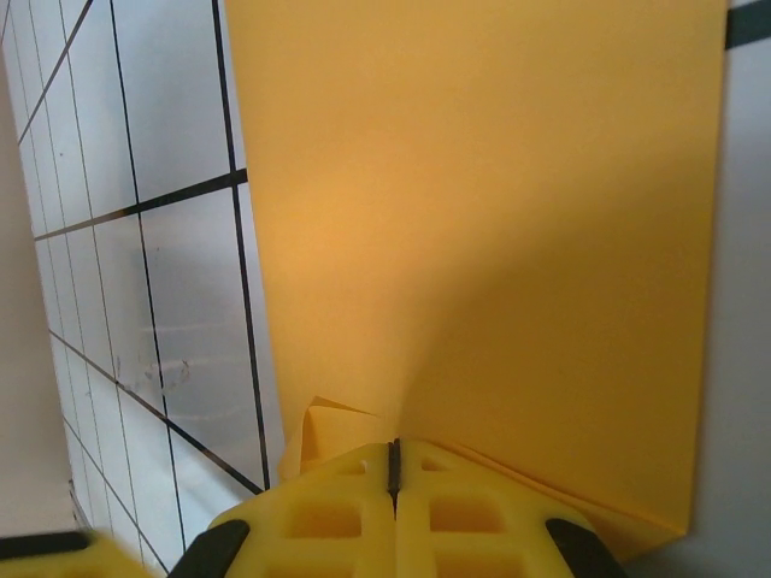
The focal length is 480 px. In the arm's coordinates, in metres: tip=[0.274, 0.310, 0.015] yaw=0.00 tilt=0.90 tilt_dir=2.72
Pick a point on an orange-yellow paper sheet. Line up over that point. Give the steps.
Orange-yellow paper sheet: pixel (483, 174)
Spot straight below the gripper: (411, 462)
Offset right in the picture ≈ 0.018 m
Offset up in the picture ≈ 0.055 m
Picture right, in the arm's axes = (cos(yaw), sin(yaw)) = (cos(0.00), sin(0.00)) = (1.000, 0.000)
Picture up, in the arm's axes = (-sin(yaw), cos(yaw)) = (0.000, 1.000)
Move = offset right × picture right + offset up × picture up = 0.018 × (1.000, 0.000) + 0.055 × (0.000, 1.000) = (0.018, 0.055) m
Target = tip + move = (0.274, 0.310) + (0.018, 0.055) = (0.292, 0.365) m
Distance to move = √(0.018² + 0.055²) = 0.058 m
Lined up already (within 0.02 m)? 0.058 ≥ 0.02, so no
